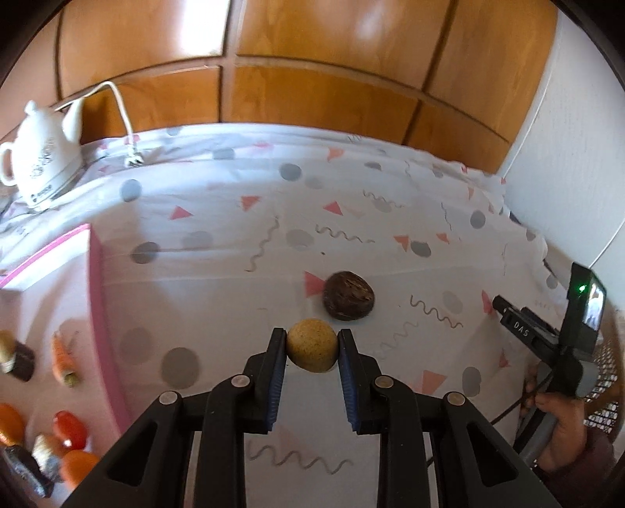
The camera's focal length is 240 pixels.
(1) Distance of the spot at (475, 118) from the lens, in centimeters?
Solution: 39.3 centimeters.
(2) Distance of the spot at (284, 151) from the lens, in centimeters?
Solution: 30.7 centimeters.
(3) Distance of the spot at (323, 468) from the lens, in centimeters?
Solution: 11.6 centimeters.
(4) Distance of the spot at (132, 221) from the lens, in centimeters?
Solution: 20.9 centimeters.
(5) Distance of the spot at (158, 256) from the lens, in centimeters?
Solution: 19.1 centimeters.
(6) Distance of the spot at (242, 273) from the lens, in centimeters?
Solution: 20.2 centimeters.
